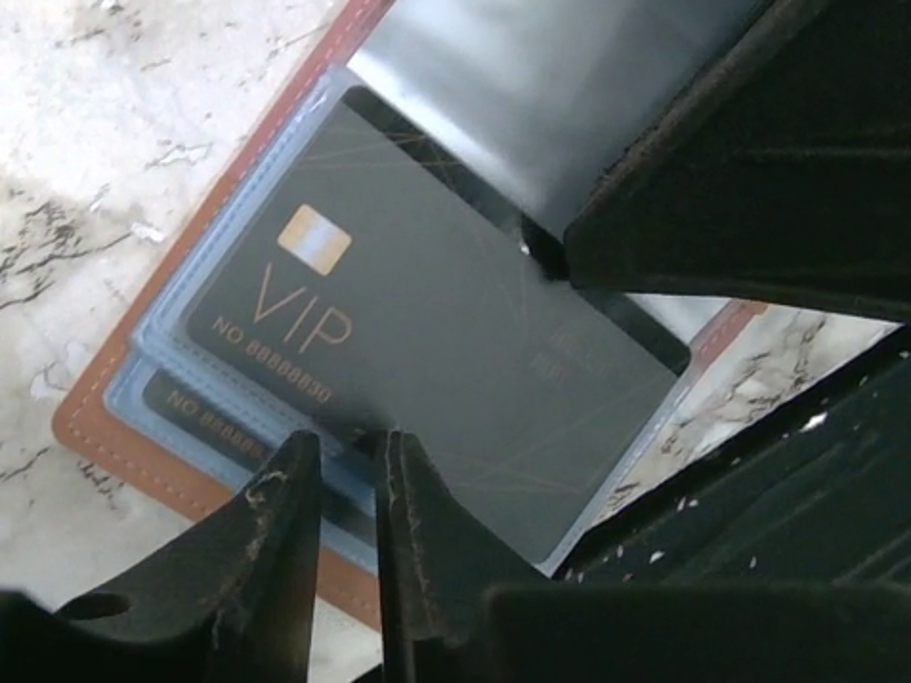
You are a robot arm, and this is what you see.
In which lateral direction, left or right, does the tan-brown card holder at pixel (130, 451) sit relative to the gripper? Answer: Left.
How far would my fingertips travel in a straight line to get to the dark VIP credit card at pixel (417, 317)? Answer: Approx. 2.9 centimetres.
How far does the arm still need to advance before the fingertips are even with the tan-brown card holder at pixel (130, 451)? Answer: Approx. 0.7 centimetres.
